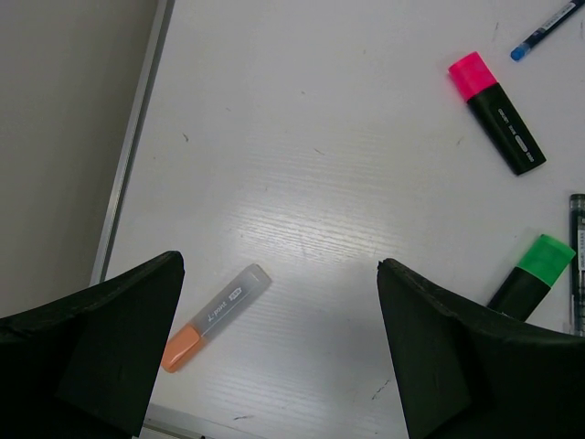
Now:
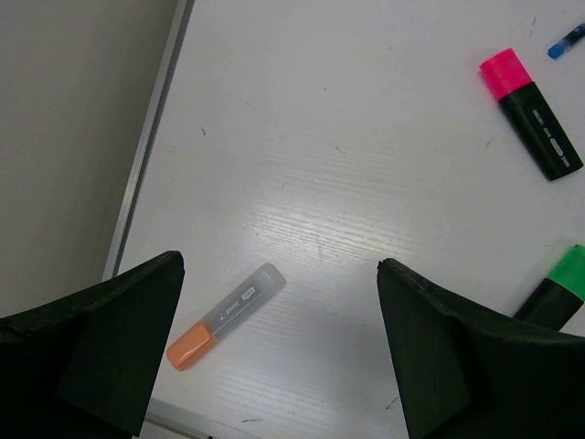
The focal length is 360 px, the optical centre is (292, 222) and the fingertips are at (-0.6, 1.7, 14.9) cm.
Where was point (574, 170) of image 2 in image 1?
[538, 165]
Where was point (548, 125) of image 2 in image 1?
[513, 123]
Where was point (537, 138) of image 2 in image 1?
[504, 135]
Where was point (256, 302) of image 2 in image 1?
[243, 302]
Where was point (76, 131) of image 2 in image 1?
[59, 138]
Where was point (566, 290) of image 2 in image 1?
[534, 277]
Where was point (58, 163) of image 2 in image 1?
[41, 170]
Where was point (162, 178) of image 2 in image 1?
[146, 184]
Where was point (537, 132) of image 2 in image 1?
[503, 129]
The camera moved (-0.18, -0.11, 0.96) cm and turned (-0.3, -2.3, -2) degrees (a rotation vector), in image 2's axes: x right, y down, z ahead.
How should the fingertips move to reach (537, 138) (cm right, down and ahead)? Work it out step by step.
In image 1: (504, 135)
Lens distortion: small, but the shift is too small to rely on once the turn is undone
Estimated depth ≈ 26.2 cm
Right of the camera ≈ 18.1 cm
Down from the camera ≈ -6.2 cm
From the fingertips = (right, down, depth) − fingertips = (18.1, -6.2, 26.2) − (-0.6, 1.7, 14.9) = (18.7, -7.9, 11.3) cm
Between the fingers? no
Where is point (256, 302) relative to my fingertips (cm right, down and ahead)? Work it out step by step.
In image 1: (243, 302)
Lens distortion: small
With the camera's turn undone = (243, 302) rotated by (0.3, 2.3, 2) degrees = (255, 298)
Parallax in y = 298 − 302 = -4 px, too small to triangulate
Estimated depth ≈ 29.5 cm
Right of the camera = (x − centre x) × depth / focal length = (256 − 292) × 29.5 / 360 = -3.0 cm
Down from the camera = (y − centre y) × depth / focal length = (302 − 222) × 29.5 / 360 = 6.6 cm
From the fingertips = (right, down, depth) − fingertips = (-3.0, 6.6, 29.5) − (-0.6, 1.7, 14.9) = (-2.4, 4.9, 14.6) cm
Between the fingers? no
